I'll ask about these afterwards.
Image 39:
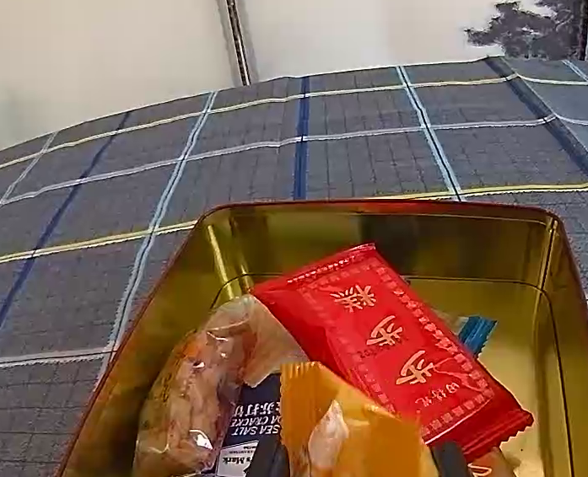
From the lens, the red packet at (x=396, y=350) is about 18.8 cm away.
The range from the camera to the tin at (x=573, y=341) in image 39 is 18.0 cm.
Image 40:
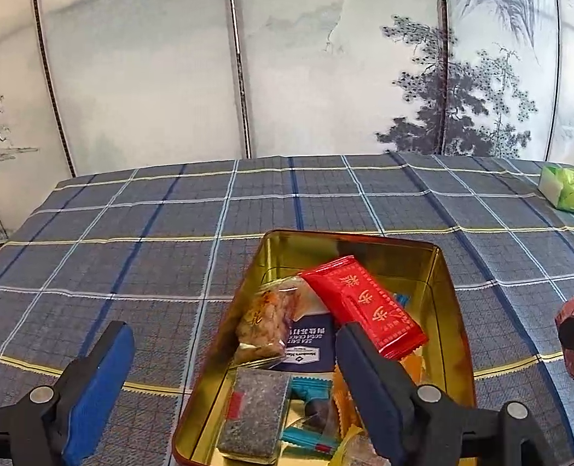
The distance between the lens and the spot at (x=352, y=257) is 31.1 cm.
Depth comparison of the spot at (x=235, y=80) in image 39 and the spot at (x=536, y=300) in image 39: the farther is the spot at (x=235, y=80) in image 39.
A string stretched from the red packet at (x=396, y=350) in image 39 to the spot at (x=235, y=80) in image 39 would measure 62.5 cm.
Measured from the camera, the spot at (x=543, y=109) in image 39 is 42.4 cm away.
